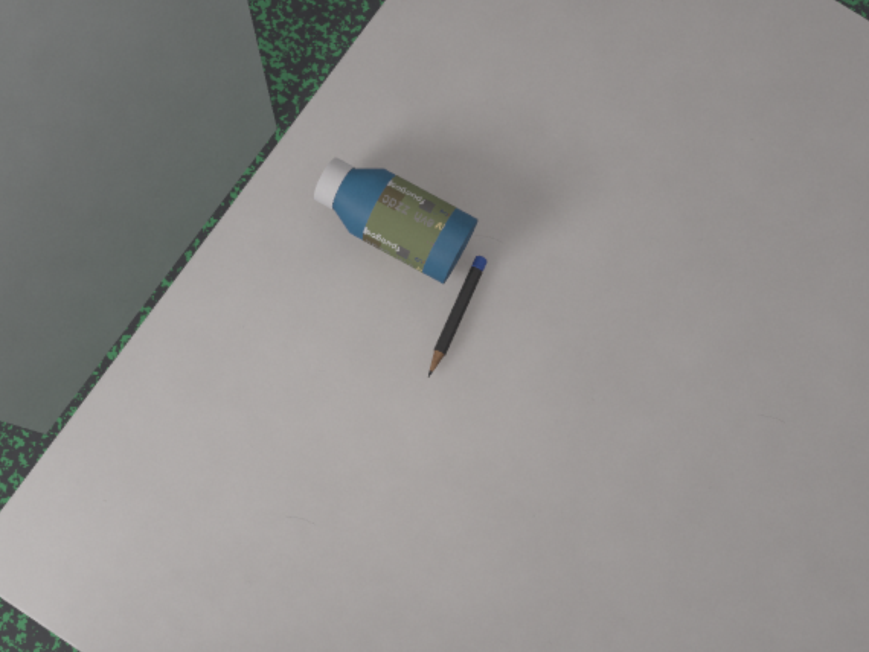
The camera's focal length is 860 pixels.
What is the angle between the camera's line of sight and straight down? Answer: 14°.
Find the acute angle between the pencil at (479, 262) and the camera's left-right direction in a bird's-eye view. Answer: 66°.
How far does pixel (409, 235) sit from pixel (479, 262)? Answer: 6 cm.
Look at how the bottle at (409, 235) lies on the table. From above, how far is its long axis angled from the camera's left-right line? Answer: 28°.
